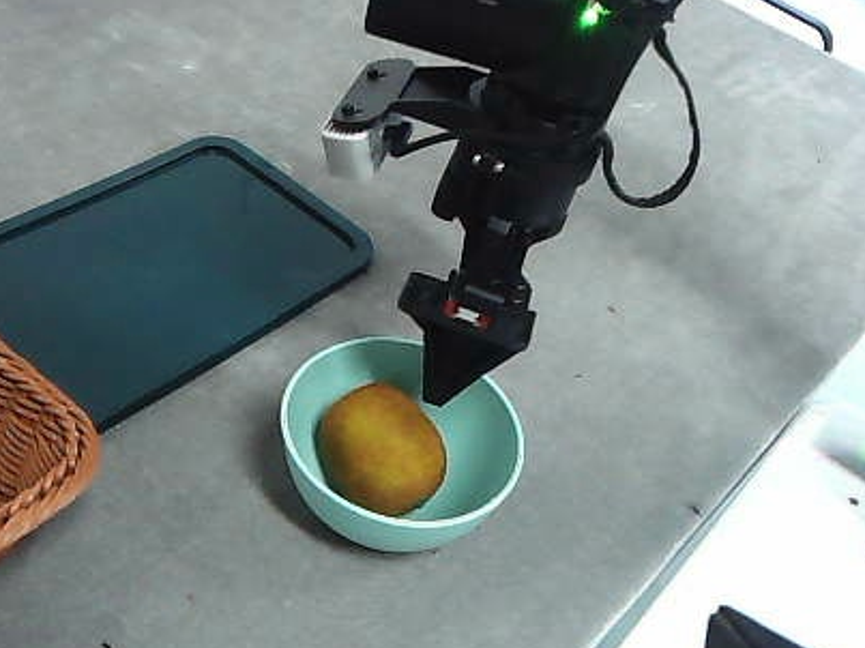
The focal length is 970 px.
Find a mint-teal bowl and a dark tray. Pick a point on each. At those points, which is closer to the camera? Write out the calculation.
Mint-teal bowl: at (484, 434), depth ≈ 50.3 cm
Dark tray: at (140, 280), depth ≈ 58.3 cm
Depths: 50.3 < 58.3
Answer: mint-teal bowl
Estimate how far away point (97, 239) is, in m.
0.60
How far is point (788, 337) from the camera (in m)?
0.65
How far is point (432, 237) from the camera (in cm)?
66.4
